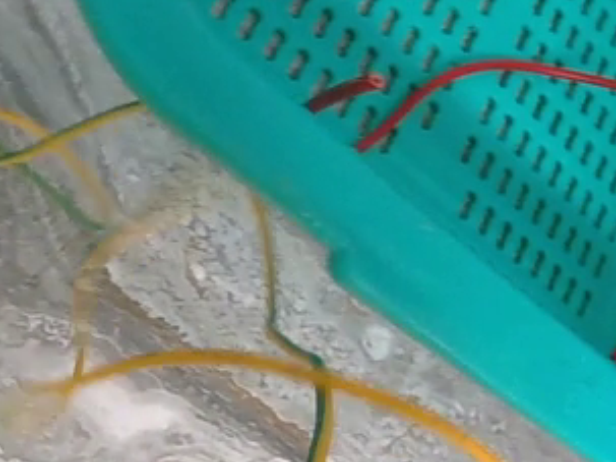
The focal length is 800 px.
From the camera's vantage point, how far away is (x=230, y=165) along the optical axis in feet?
0.345

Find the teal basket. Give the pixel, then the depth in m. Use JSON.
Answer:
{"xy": [236, 145], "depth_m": 0.103}

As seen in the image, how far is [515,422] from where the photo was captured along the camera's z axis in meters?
0.268

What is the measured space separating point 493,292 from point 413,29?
5.59 inches

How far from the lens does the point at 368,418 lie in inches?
9.37

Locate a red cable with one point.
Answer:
(580, 78)

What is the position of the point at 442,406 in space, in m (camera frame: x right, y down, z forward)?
(0.042, 0.055, 0.252)

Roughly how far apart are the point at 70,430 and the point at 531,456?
15.7cm

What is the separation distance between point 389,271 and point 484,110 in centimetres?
15.9

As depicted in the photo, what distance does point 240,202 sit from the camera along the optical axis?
0.715 ft

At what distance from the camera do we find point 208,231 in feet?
0.700

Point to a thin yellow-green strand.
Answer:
(322, 418)

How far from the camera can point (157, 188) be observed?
0.677ft

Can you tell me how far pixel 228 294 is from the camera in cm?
21.6

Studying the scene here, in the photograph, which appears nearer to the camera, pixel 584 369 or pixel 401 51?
pixel 584 369

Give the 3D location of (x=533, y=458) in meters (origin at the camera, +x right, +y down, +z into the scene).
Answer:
(0.076, 0.077, 0.272)

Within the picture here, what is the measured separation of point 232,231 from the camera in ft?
0.711

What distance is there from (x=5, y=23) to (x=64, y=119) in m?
0.026

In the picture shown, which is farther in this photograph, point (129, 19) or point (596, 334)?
point (596, 334)

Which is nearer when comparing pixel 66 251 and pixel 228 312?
pixel 66 251
